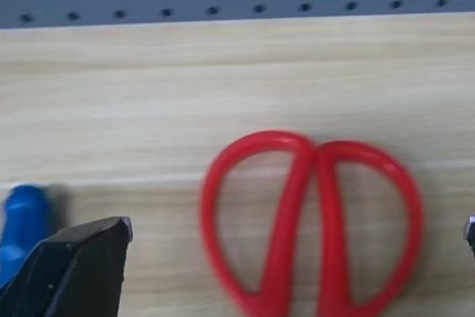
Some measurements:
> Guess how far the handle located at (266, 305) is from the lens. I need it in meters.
I'd estimate 0.190 meters.
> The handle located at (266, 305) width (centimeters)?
About 3.9 centimeters.
